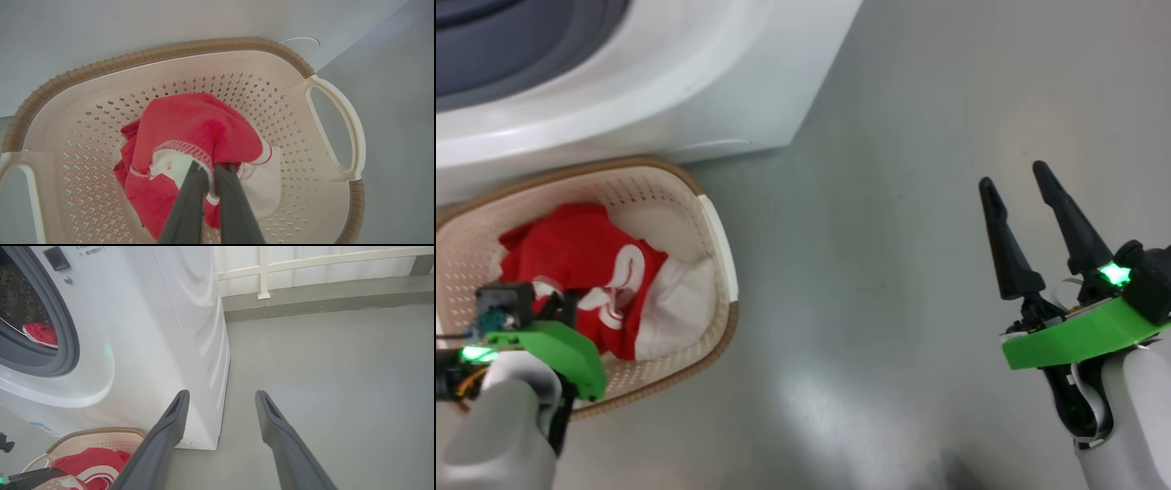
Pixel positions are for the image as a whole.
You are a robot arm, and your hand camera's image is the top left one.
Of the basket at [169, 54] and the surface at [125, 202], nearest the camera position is the basket at [169, 54].
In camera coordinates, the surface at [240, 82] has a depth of 201 mm.
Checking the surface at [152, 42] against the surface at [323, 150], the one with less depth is the surface at [152, 42].
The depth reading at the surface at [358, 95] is 337 mm.
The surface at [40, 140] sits 138 mm from the camera.
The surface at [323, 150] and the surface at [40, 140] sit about 264 mm from each other.
